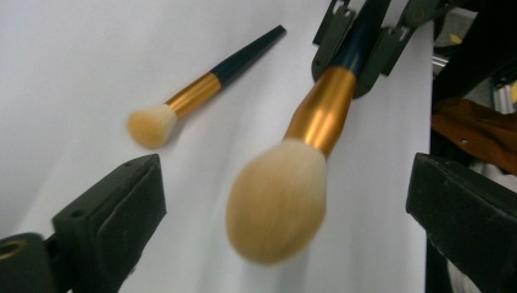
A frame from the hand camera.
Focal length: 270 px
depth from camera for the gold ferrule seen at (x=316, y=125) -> Somewhere near 118 millimetres.
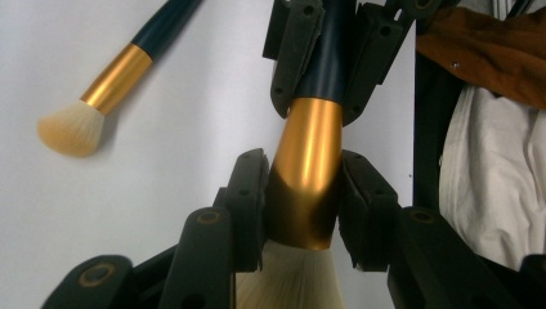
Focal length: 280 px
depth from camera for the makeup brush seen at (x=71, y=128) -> Somewhere near 150 millimetres.
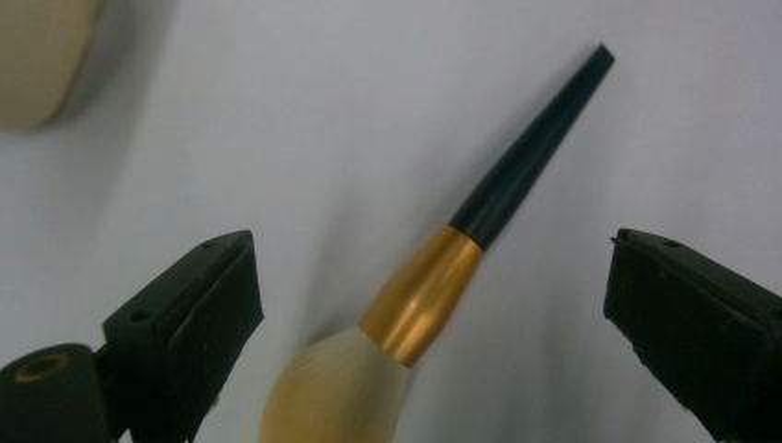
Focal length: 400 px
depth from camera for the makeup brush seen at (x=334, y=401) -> Somewhere near 117 millimetres.
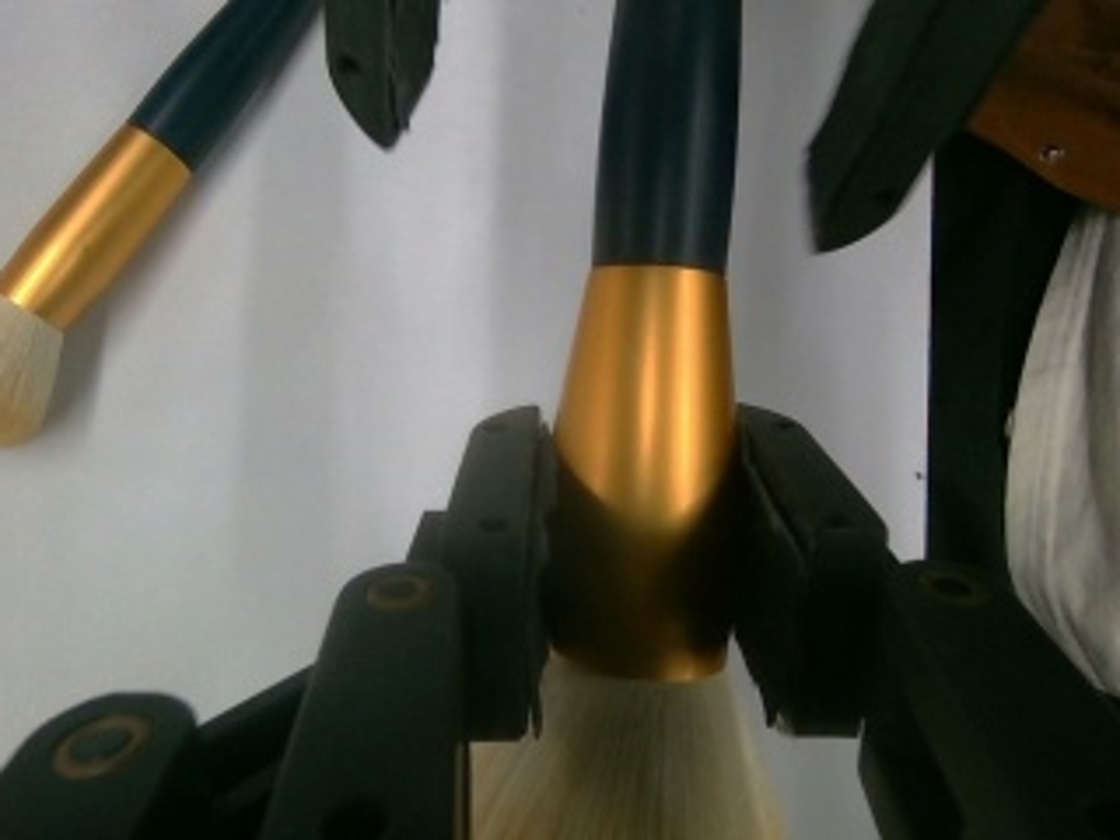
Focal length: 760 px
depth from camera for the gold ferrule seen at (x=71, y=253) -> Somewhere near 158 millimetres.
